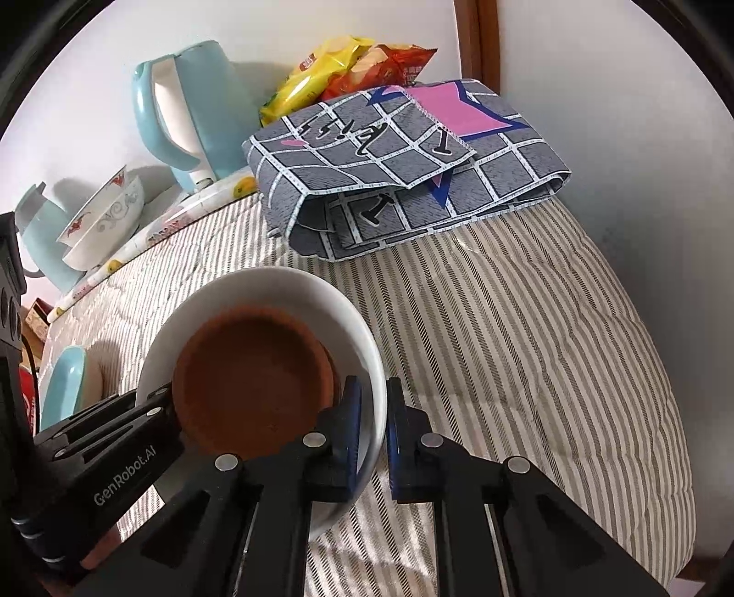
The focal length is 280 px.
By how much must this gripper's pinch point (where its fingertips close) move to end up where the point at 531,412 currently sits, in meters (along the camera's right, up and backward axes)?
(0.089, -0.020, -0.007)

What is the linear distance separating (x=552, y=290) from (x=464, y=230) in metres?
0.082

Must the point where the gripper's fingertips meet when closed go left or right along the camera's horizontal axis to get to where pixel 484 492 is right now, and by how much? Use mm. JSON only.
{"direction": "right", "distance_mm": 29}

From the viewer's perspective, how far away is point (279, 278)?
0.125m

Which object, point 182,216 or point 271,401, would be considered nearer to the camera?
point 271,401

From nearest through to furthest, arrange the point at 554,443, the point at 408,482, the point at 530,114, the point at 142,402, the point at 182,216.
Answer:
1. the point at 408,482
2. the point at 142,402
3. the point at 554,443
4. the point at 182,216
5. the point at 530,114

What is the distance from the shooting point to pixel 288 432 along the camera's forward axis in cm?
11.5

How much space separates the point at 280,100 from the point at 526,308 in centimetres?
36.4

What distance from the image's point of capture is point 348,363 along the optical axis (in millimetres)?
118

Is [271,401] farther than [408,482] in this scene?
Yes

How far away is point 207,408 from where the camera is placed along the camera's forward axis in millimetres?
106

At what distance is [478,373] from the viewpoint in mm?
152

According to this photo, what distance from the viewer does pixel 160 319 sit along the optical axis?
0.219m

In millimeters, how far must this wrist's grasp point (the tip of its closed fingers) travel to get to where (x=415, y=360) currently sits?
42

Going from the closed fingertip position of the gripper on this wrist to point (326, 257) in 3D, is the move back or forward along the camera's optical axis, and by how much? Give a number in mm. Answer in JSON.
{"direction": "forward", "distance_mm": 71}

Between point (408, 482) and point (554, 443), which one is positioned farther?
point (554, 443)

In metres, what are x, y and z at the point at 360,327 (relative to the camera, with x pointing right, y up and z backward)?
(-0.005, -0.005, -0.106)

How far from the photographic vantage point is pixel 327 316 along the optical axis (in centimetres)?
12.3

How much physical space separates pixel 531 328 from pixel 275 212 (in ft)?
0.605

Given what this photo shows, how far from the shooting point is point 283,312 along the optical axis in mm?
124

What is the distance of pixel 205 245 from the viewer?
258mm

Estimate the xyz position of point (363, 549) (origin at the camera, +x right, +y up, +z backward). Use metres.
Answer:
(-0.005, -0.127, -0.112)

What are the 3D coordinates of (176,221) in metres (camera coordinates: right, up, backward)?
(-0.238, 0.111, -0.269)

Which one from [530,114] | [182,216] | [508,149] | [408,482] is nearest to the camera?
[408,482]

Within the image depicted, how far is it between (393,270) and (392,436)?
13.3 cm

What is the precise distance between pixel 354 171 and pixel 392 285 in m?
0.090

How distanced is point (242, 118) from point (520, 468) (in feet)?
1.318
